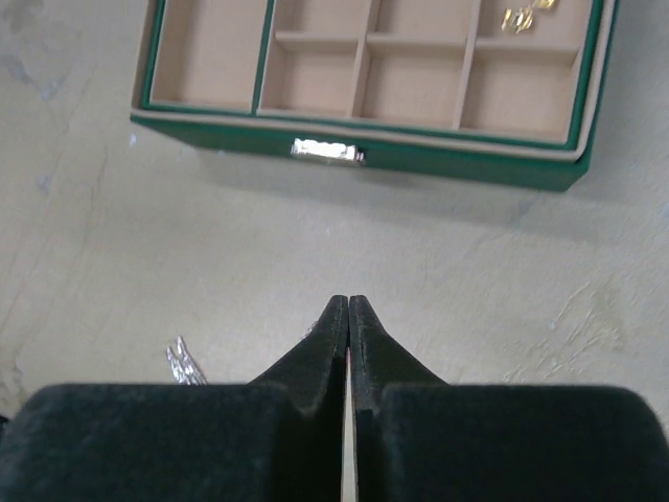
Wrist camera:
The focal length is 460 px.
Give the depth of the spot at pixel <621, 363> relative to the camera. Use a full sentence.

Seen from the camera, the spot at pixel <621, 363> lies at a depth of 22.3 cm.

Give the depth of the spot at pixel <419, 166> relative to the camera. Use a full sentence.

Seen from the camera, the spot at pixel <419, 166> lies at a depth of 23.5 cm.

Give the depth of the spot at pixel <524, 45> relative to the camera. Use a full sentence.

Seen from the camera, the spot at pixel <524, 45> lies at a depth of 19.1 cm.

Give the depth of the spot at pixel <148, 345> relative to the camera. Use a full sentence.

Seen from the camera, the spot at pixel <148, 345> lies at a depth of 31.1 cm.

